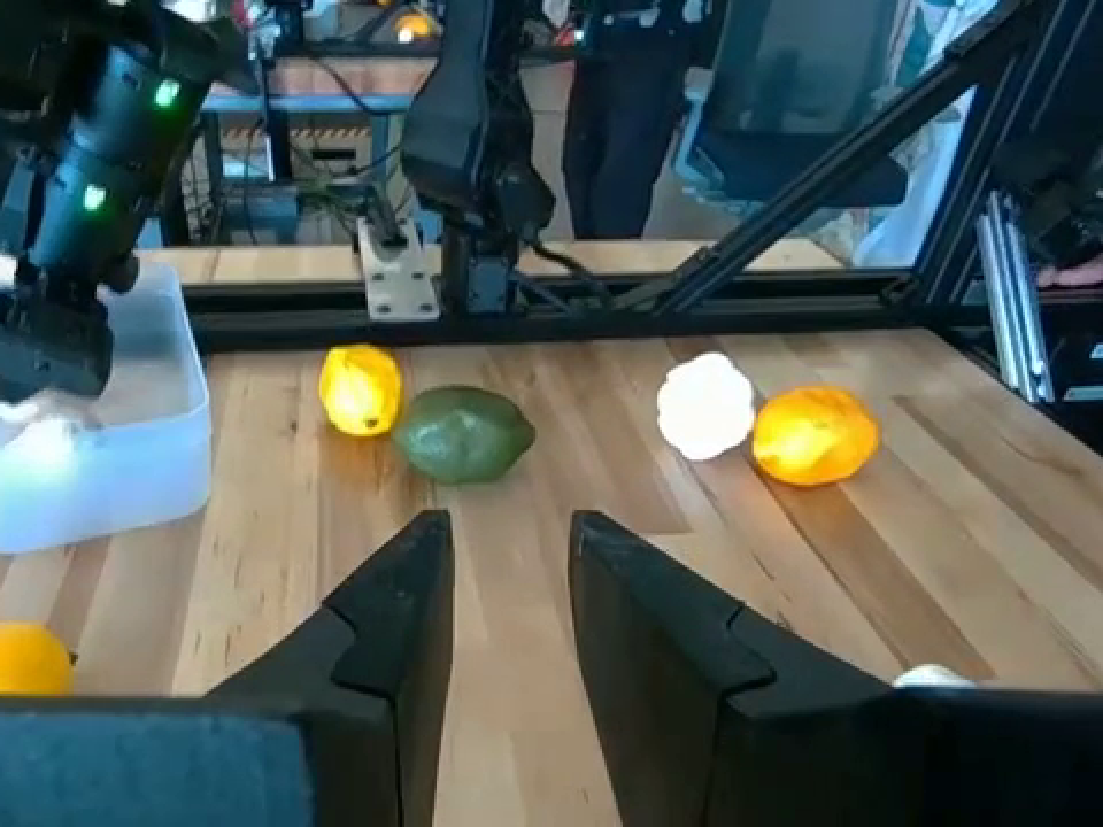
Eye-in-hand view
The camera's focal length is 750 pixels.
### is the garlic bulb @ (704, 400) thinner than 1 inch across
True or false?
false

### How far is the green fruit @ (463, 433) located from the garlic bulb @ (704, 400)? Tell me briefly.
Close to 5.6 inches.

### Not the length, the width: how wide is the green fruit @ (463, 433)? Tell me briefly.
Just about 2.4 inches.

### What's the depth to the green fruit @ (463, 433)? Tell me briefly.
Estimated at 15.4 inches.

